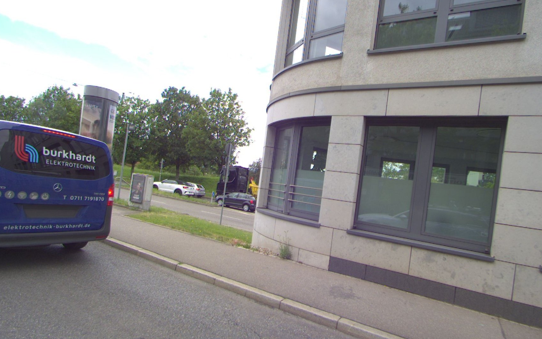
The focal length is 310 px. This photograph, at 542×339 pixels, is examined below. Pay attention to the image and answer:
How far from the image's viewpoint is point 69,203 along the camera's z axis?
4.37 meters

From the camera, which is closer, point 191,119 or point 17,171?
point 17,171

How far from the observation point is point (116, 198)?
16.7 ft

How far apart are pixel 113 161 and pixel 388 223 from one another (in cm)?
466

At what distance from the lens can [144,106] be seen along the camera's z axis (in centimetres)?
3919

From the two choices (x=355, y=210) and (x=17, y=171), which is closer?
(x=17, y=171)

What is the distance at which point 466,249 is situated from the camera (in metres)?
4.73

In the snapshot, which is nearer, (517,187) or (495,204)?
(517,187)

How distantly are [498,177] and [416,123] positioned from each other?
1.45m

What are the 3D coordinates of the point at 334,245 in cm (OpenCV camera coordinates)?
(116, 133, 564)

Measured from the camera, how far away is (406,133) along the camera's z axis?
24.1 feet

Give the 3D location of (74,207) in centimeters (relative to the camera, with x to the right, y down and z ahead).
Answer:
(-278, 52, 448)

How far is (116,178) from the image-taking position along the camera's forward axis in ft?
16.4

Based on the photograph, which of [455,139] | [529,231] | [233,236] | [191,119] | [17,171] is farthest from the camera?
[191,119]

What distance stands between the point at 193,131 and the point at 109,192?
30403 mm

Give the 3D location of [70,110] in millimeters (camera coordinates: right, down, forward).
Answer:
(-27191, -7694, 43730)

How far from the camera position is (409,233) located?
5.19 metres

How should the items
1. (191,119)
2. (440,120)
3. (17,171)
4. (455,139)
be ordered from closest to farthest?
(17,171) → (440,120) → (455,139) → (191,119)

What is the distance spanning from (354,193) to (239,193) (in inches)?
867

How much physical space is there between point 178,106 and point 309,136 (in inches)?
1582

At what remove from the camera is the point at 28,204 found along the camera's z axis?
399 cm

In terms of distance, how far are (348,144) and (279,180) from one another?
260cm

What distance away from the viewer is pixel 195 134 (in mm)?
32442
